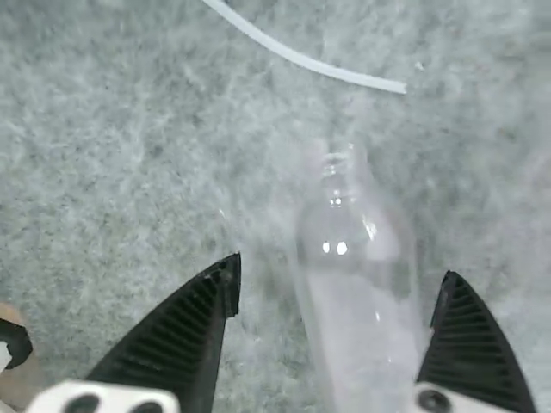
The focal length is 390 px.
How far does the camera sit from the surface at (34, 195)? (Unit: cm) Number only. 14.0
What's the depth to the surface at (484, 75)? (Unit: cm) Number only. 13.3
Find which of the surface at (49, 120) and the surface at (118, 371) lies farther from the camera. surface at (49, 120)
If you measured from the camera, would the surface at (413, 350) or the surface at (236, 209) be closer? surface at (236, 209)
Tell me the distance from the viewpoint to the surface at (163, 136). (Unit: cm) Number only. 13.3
